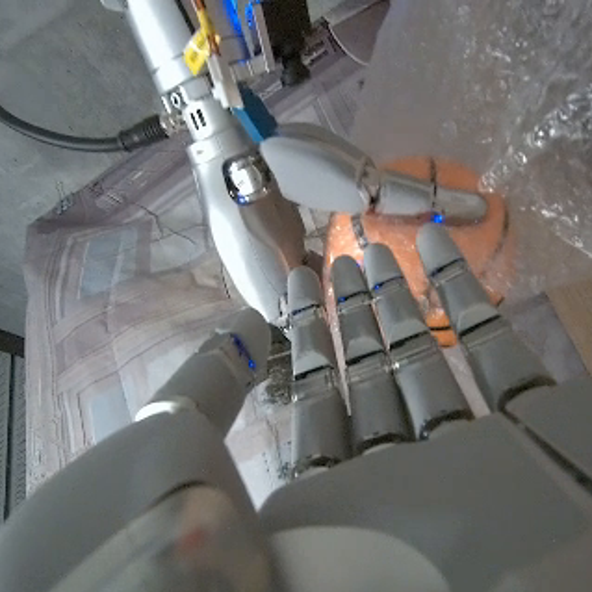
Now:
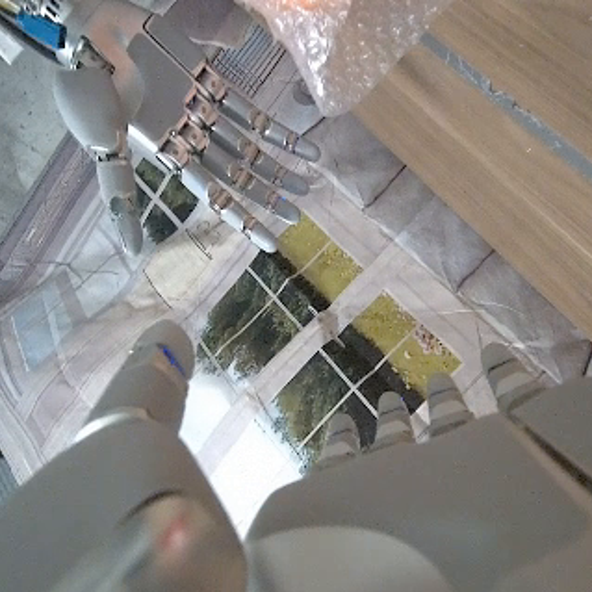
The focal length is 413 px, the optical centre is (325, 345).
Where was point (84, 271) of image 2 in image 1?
[167, 228]
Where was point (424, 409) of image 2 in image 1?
hidden
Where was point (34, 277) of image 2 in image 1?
[123, 215]
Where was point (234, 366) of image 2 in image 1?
[265, 386]
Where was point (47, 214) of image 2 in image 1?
[157, 163]
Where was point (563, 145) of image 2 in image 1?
out of view
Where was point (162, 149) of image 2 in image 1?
moved
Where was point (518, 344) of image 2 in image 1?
out of view
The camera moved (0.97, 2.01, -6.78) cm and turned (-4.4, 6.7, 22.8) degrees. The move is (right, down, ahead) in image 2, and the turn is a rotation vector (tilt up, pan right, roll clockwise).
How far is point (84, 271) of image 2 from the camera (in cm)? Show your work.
In image 1: (167, 228)
Lens distortion: small, but non-square pixels can throw off triangulation
Depth: about 82.0 cm
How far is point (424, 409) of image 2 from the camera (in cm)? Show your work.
In image 1: hidden, so can't triangulate
Depth: about 52.3 cm
